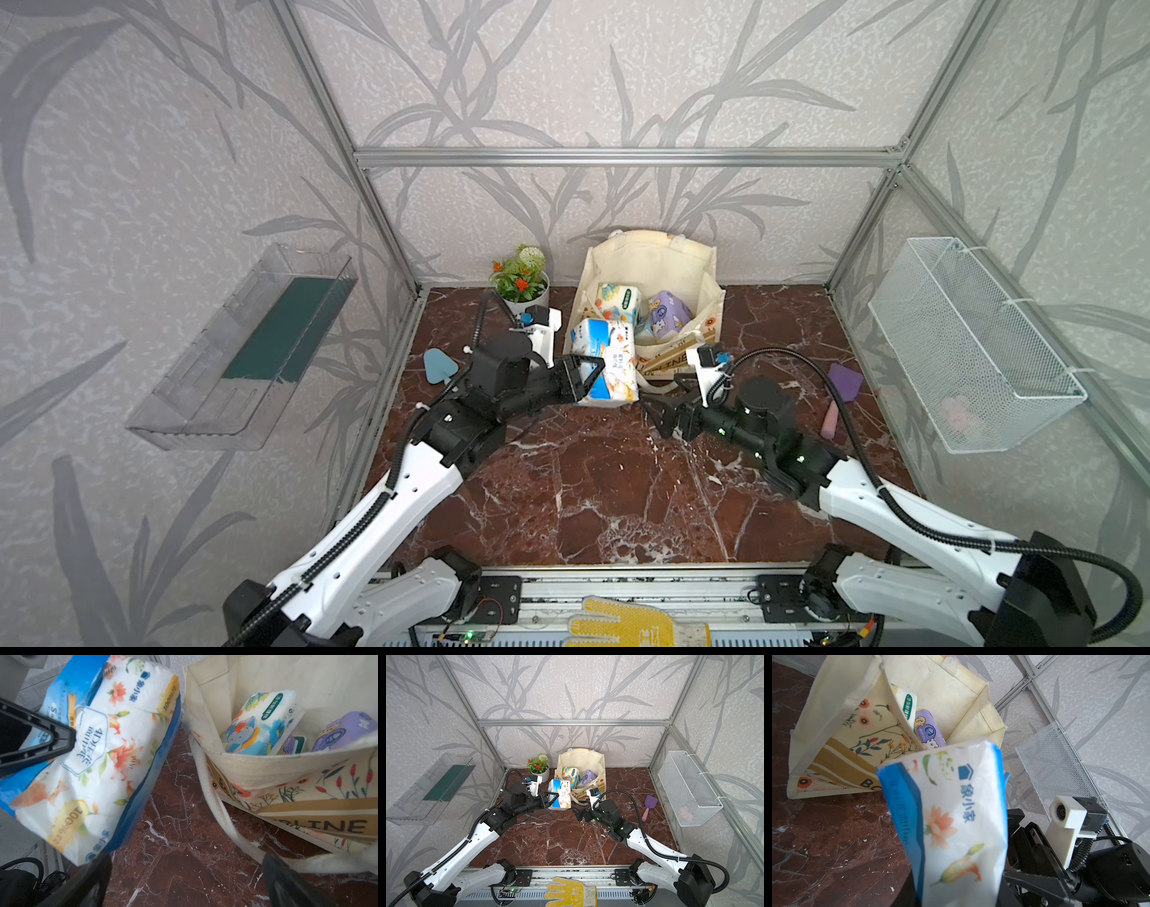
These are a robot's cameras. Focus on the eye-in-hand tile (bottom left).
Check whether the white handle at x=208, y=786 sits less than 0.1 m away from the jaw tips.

Yes.

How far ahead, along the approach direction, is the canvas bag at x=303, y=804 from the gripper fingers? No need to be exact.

Roughly 3 in.

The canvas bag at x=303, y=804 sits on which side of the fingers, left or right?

Right.

